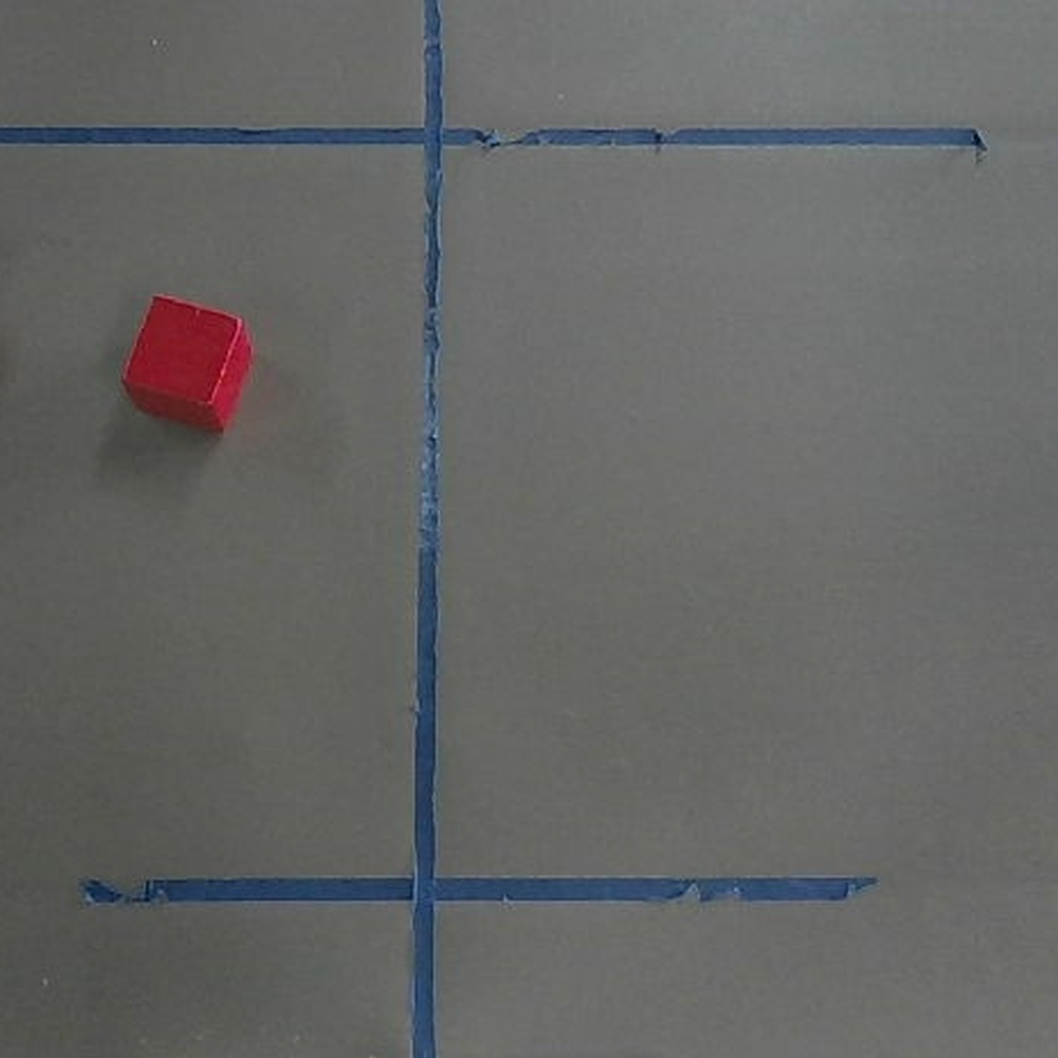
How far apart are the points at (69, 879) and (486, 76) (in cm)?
47.8
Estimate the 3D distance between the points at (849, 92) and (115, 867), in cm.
56.8
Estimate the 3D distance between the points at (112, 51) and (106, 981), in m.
0.50
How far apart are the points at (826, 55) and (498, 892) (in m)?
0.50
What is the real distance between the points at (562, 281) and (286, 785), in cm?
29.9
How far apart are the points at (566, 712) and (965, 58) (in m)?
0.44
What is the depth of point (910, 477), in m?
0.83
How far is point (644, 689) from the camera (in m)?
0.79
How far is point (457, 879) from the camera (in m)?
0.76
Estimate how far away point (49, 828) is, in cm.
76.5
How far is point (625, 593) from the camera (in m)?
0.80
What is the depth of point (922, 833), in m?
0.77
